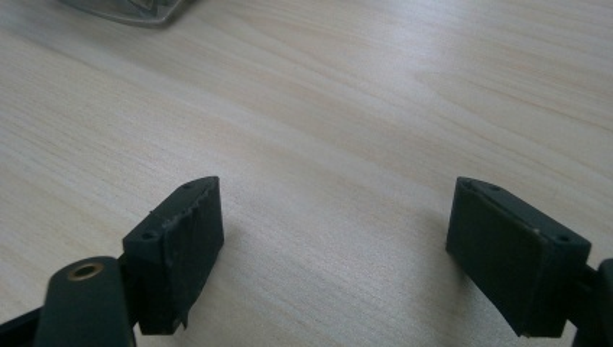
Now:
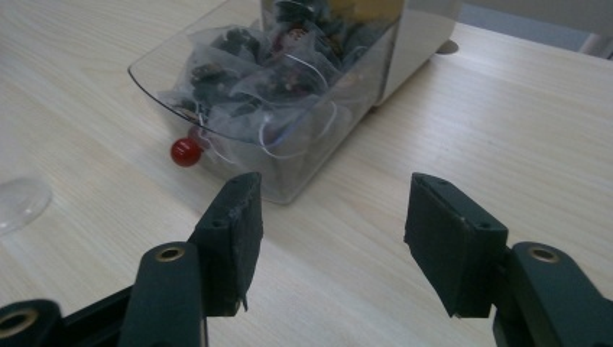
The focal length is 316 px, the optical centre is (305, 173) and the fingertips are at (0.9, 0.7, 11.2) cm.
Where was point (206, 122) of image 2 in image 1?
out of view
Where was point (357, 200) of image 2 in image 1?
[257, 15]
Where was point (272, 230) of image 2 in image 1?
[144, 55]
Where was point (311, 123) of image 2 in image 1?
out of view
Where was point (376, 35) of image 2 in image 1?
out of view
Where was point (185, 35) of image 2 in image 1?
out of view
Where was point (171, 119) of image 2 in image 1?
out of view
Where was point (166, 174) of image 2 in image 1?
[8, 12]
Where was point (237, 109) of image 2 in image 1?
out of view
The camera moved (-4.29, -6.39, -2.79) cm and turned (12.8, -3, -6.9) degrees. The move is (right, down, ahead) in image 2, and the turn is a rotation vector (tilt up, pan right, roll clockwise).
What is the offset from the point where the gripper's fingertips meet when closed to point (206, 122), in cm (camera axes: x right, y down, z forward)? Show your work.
Match in image 1: out of view, so can't triangulate
Depth by eye ≈ 18.8 cm
Right of the camera = (x - centre x) · depth / focal length = (206 - 305) · 18.8 / 316 = -5.9 cm
Down from the camera = (y - centre y) · depth / focal length = (122 - 173) · 18.8 / 316 = -3.0 cm
From the fingertips = (right, down, depth) - fingertips = (-5.9, -3.0, 18.8) - (0.9, 0.7, 11.2) = (-6.8, -3.7, 7.6) cm
Between the fingers? no
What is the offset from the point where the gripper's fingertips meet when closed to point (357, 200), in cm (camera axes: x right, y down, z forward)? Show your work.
Match in image 1: (257, 15)
Lens distortion: small
With the camera's turn undone = (257, 15) rotated by (-12.8, 3, 6.9) degrees = (291, 93)
Disparity in y = 93 - 200 = -107 px
Pixels from centre = 93 - 173 = -80 px
Depth = (focal length · move down - pixels from centre · move ahead) / disparity = (316 · (-6.39) - (-80) · (-2.79)) / (-107) = (-2019.24 - 223.2) / (-107) = -2242.44 / (-107) = 21.0 cm
Right of the camera = (x - centre x) · depth / focal length = (357 - 305) · 21.0 / 316 = 3.5 cm
Down from the camera = (y - centre y) · depth / focal length = (200 - 173) · 21.0 / 316 = 1.8 cm
From the fingertips = (right, down, depth) - fingertips = (3.5, 1.8, 21.0) - (0.9, 0.7, 11.2) = (2.6, 1.1, 9.8) cm
Between the fingers? no
